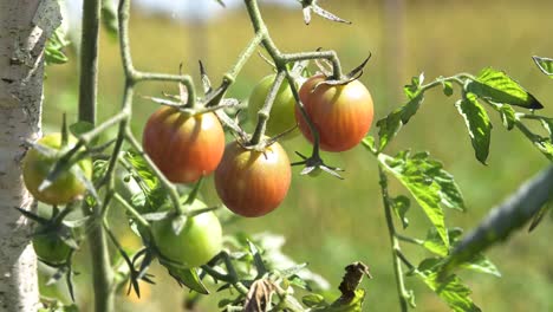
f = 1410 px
> Do you know how wide the tomato stem located at (x=267, y=109) is? I need it in metres.
0.004 metres
> Edge to edge, how wide is the ripe red tomato located at (x=183, y=143)? I need it in metres.
0.032 metres
> Estimate which is larger: the cluster of tomatoes located at (x=227, y=162) or the tomato stem located at (x=267, y=109).
the cluster of tomatoes
> Report the depth value at the ripe red tomato located at (x=183, y=143). I need it in metres.
0.551 metres
> How far should the jaws open to grab the green unripe tomato located at (x=44, y=167)? I need it in metres.
0.025 metres
